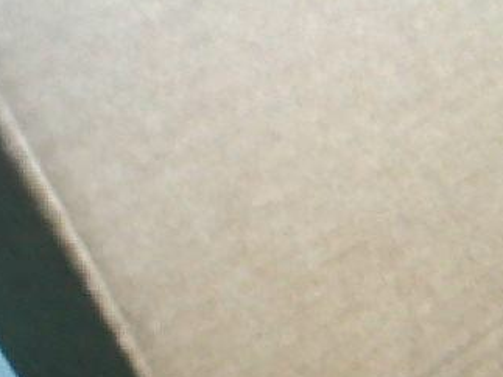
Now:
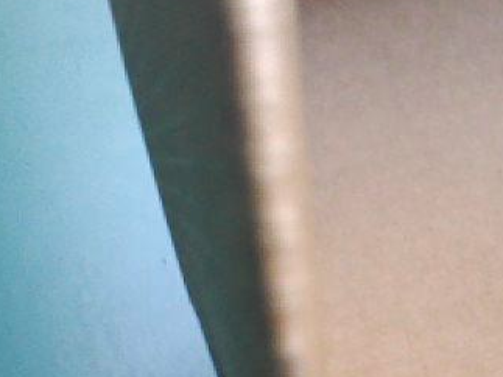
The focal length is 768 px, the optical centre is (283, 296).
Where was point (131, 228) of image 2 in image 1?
out of view
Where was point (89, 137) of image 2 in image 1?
out of view
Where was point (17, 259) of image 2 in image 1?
out of view
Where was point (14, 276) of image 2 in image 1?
out of view
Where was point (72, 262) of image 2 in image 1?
out of view
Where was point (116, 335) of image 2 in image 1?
out of view
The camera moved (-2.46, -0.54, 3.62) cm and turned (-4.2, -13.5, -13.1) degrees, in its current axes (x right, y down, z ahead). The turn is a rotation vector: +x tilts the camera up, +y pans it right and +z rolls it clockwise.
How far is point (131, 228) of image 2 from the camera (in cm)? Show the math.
Same point in image 1: out of view, so can't triangulate
Estimated depth ≈ 33.4 cm
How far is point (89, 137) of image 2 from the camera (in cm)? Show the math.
Same point in image 1: out of view, so can't triangulate
Estimated depth ≈ 34.8 cm
